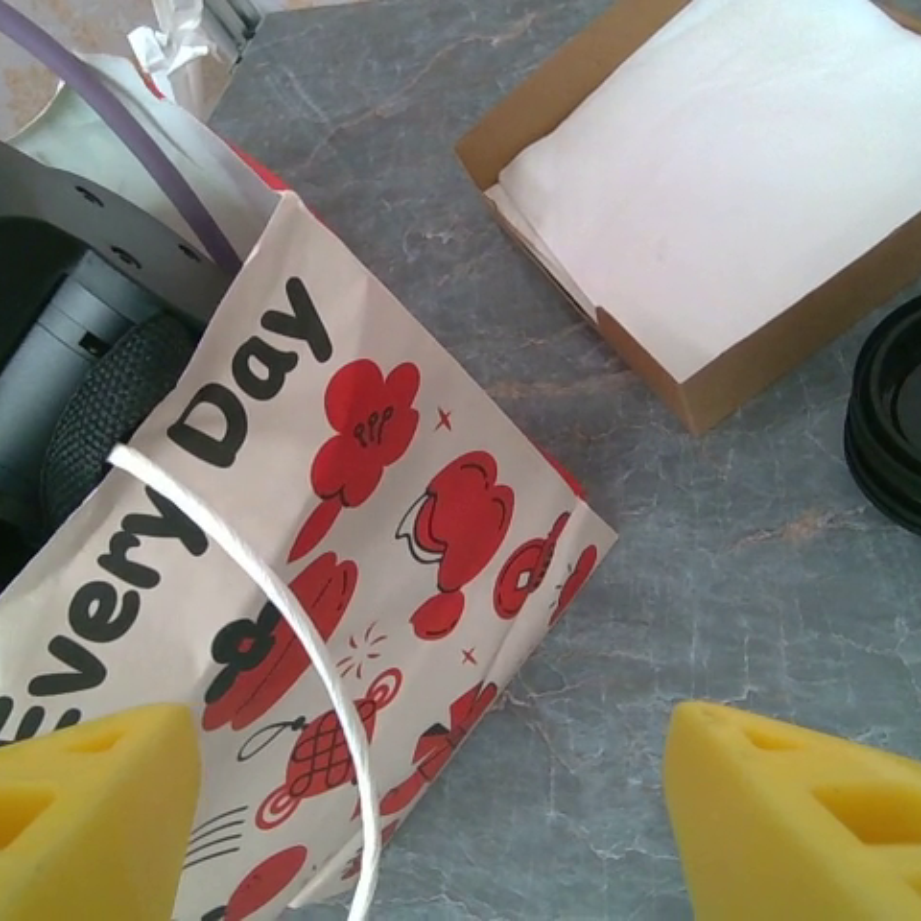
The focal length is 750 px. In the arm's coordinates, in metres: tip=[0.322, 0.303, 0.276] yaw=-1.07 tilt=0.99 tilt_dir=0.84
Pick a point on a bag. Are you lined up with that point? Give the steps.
Bag: at (256, 421)
Spot straight below the gripper: (716, 790)
Offset right in the picture ≈ -0.050 m
Offset up in the picture ≈ 0.066 m
Picture right, in the arm's axes = (cos(yaw), sin(yaw)) = (cos(-1.07), sin(-1.07)) = (0.480, -0.877)
Picture up, in the arm's axes = (-sin(yaw), cos(yaw)) = (0.877, 0.480)
Move = offset right * picture right + offset up * picture up = -0.050 * (0.480, -0.877) + 0.066 * (0.877, 0.480) = (0.034, 0.076) m
Goal = tip + move = (0.322, 0.303) + (0.034, 0.076) = (0.356, 0.379) m
Distance to move = sqrt(0.034^2 + 0.076^2) = 0.083 m
Lined up (within 0.02 m)? 0.083 >= 0.02, so no
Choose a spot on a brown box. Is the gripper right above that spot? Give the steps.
Brown box: at (570, 75)
Spot straight below the gripper: (716, 790)
Offset right in the picture ≈ -0.010 m
Offset up in the picture ≈ 0.370 m
Picture right, in the arm's axes = (cos(yaw), sin(yaw)) = (cos(-1.07), sin(-1.07)) = (0.480, -0.877)
Picture up, in the arm's axes = (-sin(yaw), cos(yaw)) = (0.877, 0.480)
Move = offset right * picture right + offset up * picture up = -0.010 * (0.480, -0.877) + 0.370 * (0.877, 0.480) = (0.320, 0.186) m
Goal = tip + move = (0.322, 0.303) + (0.320, 0.186) = (0.642, 0.489) m
Distance to move = sqrt(0.320^2 + 0.186^2) = 0.370 m
Lined up (within 0.02 m)? 0.370 >= 0.02, so no
